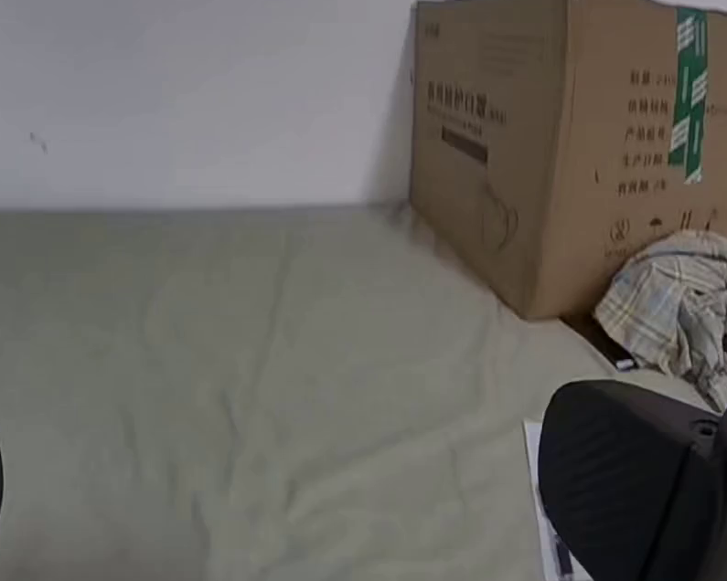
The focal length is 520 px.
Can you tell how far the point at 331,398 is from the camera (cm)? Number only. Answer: 62.2
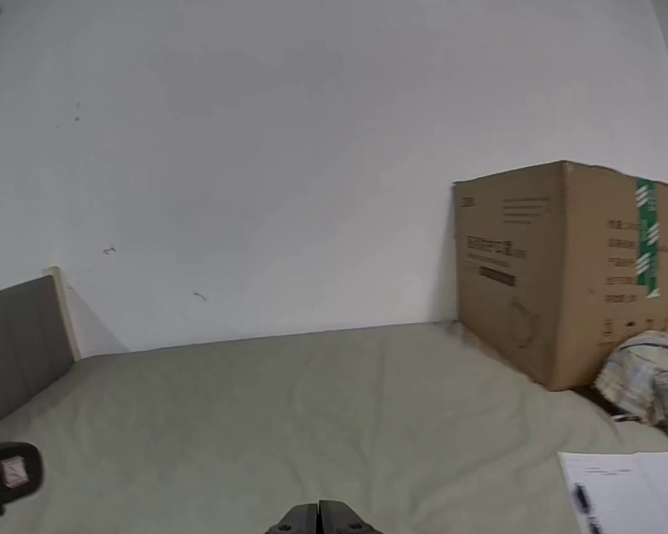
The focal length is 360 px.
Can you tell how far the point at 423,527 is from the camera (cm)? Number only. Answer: 34.7
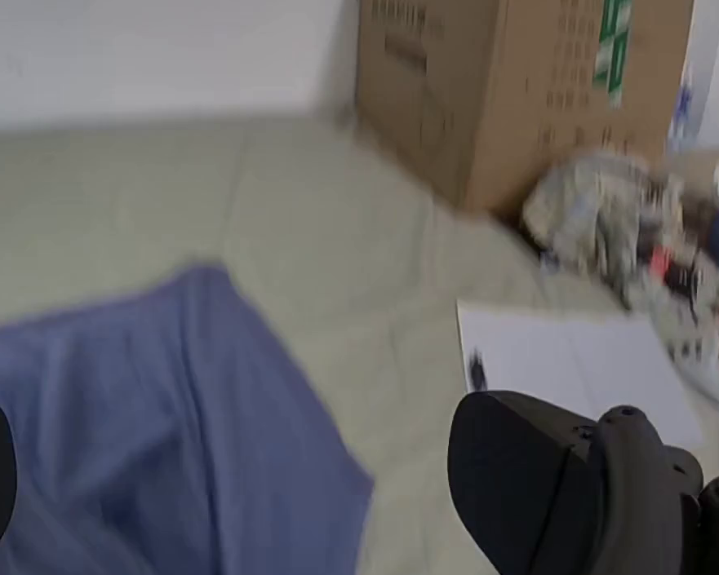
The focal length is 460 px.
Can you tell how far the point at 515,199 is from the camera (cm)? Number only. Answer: 83.7
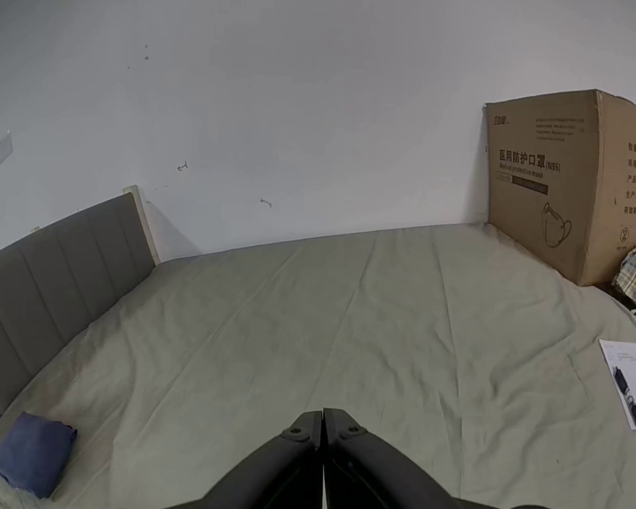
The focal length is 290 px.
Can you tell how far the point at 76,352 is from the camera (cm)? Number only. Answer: 60.0
